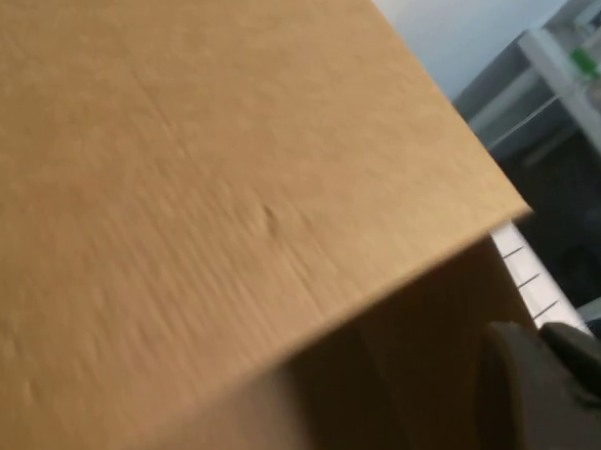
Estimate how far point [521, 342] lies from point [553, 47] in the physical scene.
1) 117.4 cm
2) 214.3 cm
1
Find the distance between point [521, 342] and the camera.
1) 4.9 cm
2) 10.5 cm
2
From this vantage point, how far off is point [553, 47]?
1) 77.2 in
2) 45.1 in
2
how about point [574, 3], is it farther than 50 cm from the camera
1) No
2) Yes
2
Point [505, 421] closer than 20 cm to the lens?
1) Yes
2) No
1
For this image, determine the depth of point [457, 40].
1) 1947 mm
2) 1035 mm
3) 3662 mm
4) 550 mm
2
